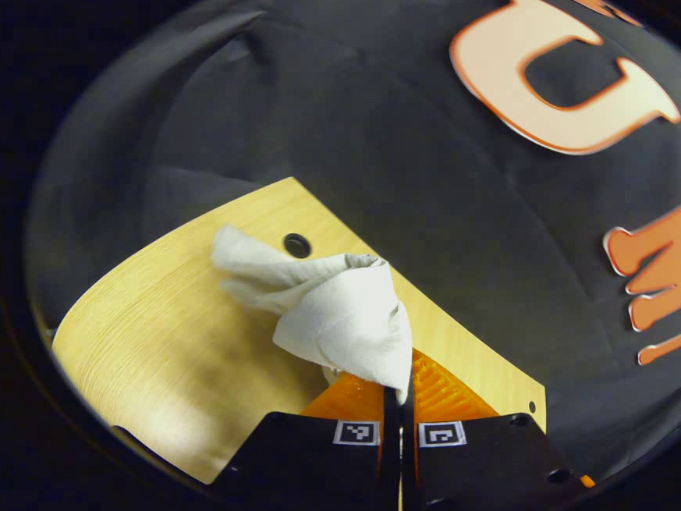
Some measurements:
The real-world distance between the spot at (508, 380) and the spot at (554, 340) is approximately 22.2 centimeters.
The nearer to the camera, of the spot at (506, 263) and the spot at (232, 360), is the spot at (232, 360).
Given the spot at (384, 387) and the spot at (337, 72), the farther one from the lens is the spot at (337, 72).
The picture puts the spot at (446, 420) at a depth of 6.6 centimeters.
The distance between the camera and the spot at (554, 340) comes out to 43.1 centimeters.
